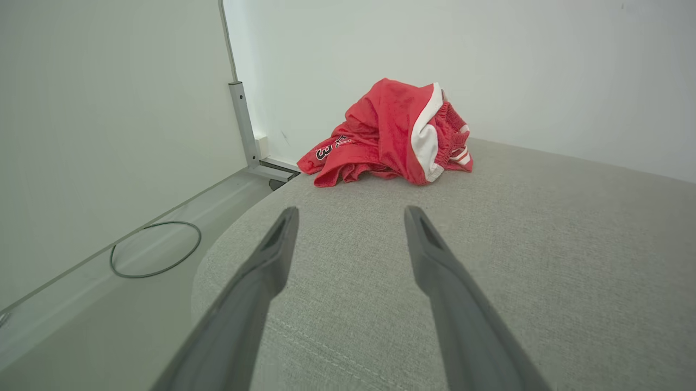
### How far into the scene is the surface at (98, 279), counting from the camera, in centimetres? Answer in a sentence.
That's 66.6 cm.

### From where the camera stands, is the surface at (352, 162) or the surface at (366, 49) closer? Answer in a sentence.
The surface at (352, 162) is closest.

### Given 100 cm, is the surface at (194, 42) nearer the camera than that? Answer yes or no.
yes

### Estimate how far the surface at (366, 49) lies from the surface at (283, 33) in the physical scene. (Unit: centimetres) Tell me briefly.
Looks like 28.4 cm.

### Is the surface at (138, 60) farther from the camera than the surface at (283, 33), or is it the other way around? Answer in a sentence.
The surface at (283, 33) lies farther out.

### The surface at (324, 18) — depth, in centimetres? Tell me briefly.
72.0 cm.

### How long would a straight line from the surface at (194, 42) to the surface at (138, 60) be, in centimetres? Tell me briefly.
About 16.2 cm, straight-line.

